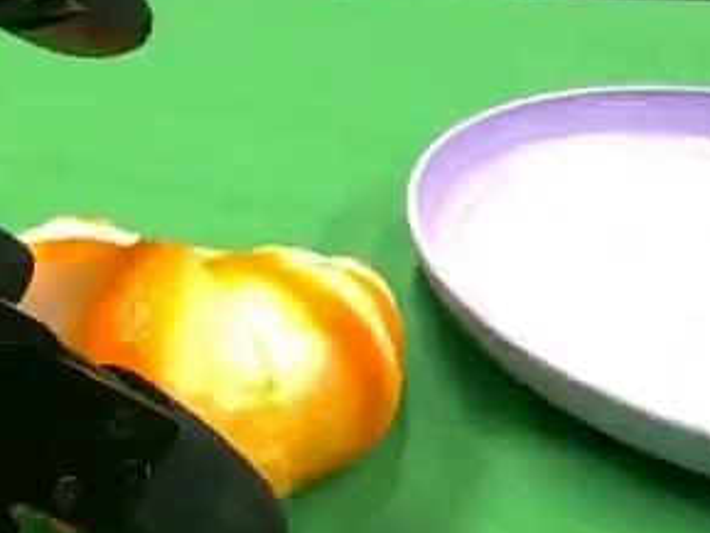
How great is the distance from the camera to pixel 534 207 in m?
0.318

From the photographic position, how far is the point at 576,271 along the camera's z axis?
0.953 ft

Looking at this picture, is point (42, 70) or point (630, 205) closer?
point (630, 205)

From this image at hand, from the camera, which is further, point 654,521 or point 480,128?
point 480,128

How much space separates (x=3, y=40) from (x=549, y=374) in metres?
0.359

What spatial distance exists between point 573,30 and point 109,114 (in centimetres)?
25.1

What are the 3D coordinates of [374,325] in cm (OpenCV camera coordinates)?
(0.3, 1.2, 21.0)

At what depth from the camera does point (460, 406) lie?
23.9 cm

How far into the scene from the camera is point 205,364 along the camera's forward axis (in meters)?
0.183

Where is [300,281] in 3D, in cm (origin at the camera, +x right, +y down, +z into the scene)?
(-1.2, 0.3, 20.5)

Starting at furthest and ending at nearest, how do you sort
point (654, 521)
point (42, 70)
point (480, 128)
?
point (42, 70)
point (480, 128)
point (654, 521)

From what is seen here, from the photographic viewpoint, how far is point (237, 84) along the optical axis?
1.382 feet

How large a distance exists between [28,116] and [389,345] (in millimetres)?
234

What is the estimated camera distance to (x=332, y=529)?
7.99 inches

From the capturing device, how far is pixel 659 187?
0.333 meters

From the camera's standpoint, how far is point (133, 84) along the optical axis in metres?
0.417

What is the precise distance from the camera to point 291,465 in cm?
19.1

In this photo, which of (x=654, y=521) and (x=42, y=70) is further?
(x=42, y=70)

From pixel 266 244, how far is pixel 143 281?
0.367 feet

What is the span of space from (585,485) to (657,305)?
0.076 m

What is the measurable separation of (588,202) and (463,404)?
4.35 inches

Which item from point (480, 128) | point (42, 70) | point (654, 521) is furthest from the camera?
point (42, 70)

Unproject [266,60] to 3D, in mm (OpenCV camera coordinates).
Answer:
(-42, -98, 453)
